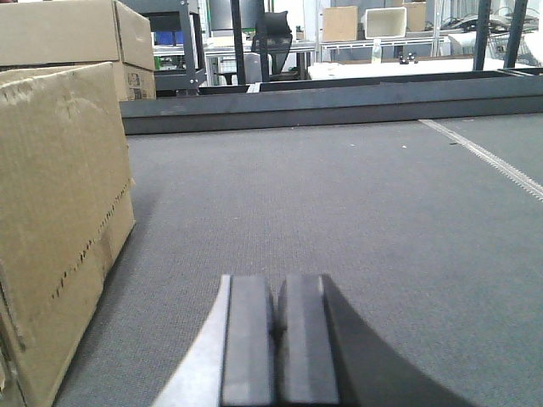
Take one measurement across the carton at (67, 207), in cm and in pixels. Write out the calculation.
True size ≈ 23.0 cm
Endpoints: (67, 69), (67, 369)
Apparent size = 369 − 69 = 300 px
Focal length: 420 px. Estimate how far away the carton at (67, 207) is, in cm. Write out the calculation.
Distance = focal length × true size ÷ apparent size = 420 × 23.0 ÷ 300 = 32.2 cm
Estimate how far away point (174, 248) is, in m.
0.47
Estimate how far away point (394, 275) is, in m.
0.40
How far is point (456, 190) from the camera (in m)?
0.58
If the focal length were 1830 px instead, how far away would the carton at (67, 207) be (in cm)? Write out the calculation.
Distance = focal length × true size ÷ apparent size = 1830 × 23.0 ÷ 300 = 140.3 cm
